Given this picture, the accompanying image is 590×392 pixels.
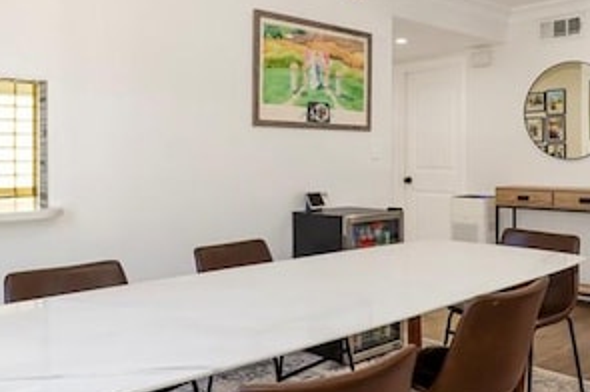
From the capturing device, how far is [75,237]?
9.63 ft

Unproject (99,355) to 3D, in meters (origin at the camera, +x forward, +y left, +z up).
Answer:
(1.34, 0.41, -0.33)

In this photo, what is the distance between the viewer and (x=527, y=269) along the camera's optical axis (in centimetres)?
221

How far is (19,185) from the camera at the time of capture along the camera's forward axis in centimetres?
287

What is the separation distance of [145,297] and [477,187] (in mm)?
4372

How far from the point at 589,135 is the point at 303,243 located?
2.75 metres

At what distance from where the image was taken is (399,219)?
3.84 meters

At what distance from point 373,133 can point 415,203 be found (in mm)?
2192

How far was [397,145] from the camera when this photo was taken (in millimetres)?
6462

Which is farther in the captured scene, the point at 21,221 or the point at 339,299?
the point at 21,221

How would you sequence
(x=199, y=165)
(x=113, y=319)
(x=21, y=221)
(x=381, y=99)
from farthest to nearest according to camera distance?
(x=381, y=99), (x=199, y=165), (x=21, y=221), (x=113, y=319)

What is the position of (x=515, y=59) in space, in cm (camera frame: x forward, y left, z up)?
(528, -200, 124)

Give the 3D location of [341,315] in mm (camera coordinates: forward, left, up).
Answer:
(1615, -126, -311)

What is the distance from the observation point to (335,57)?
3.90 metres

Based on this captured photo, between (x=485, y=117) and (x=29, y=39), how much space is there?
4091 mm

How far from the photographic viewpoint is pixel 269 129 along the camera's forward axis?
3.63 meters

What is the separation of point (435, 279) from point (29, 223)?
1.83 m

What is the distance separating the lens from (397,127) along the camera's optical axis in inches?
254

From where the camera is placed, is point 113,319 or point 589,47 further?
point 589,47

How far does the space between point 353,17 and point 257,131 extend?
1.11 metres

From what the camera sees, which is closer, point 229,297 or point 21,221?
point 229,297

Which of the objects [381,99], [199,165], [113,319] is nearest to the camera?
[113,319]

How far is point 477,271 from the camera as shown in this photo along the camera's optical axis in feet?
7.16
